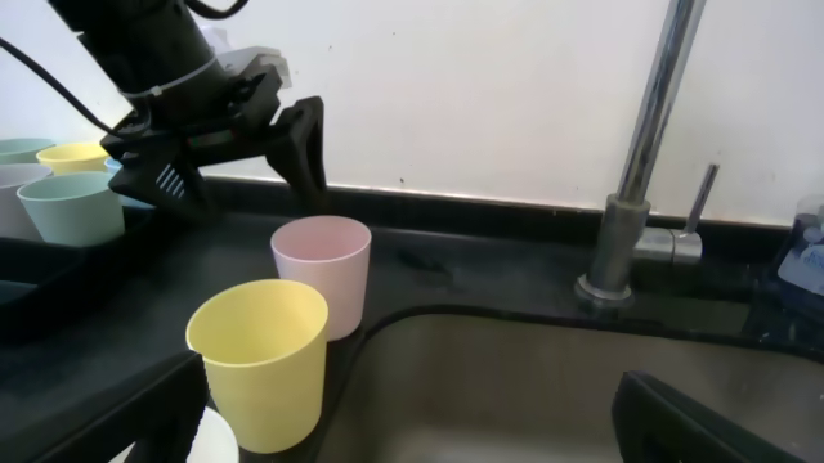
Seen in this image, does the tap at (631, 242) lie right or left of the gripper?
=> right
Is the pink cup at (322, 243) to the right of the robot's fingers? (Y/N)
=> N.
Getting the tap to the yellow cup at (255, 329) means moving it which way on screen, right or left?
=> left
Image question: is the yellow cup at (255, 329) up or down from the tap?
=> down
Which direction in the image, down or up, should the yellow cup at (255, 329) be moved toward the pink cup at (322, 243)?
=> up
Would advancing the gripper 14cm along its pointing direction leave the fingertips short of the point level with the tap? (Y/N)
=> Y.
